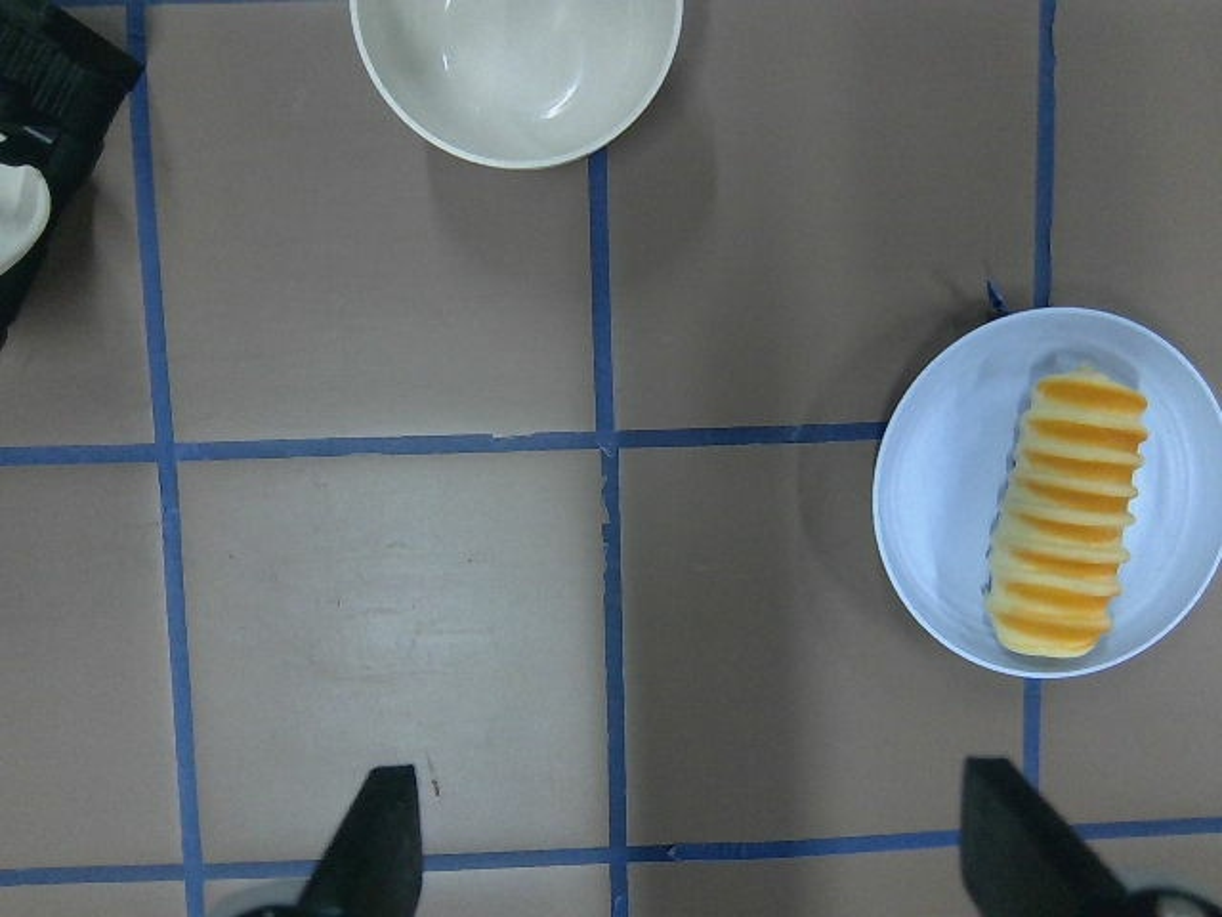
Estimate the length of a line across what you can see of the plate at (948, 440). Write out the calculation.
True size ~ 20.1 cm
Opposite edges: (1047, 308), (1047, 677)
Size in the image = 677 - 308 = 369 px
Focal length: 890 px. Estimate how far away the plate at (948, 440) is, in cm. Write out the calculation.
Distance = focal length * true size / size in the image = 890 * 20.1 / 369 = 48.5 cm
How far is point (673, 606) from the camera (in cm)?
49.8
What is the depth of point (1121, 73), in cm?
47.9
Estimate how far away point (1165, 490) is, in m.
0.496
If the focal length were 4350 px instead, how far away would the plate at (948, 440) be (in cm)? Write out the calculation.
Distance = focal length * true size / size in the image = 4350 * 20.1 / 369 = 237.0 cm
